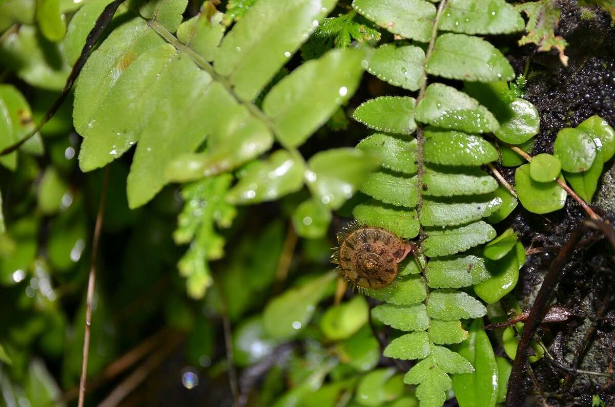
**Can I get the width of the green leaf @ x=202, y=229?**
roughly 1 centimetre

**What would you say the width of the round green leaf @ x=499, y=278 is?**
roughly 1 centimetre

